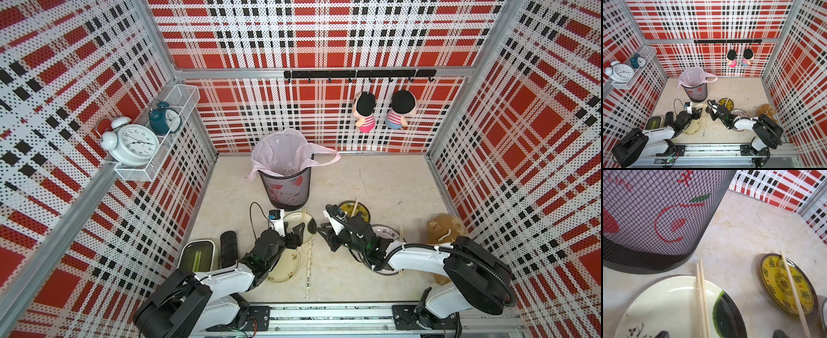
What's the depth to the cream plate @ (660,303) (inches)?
6.9in
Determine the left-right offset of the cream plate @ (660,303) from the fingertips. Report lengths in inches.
3.0in to the left
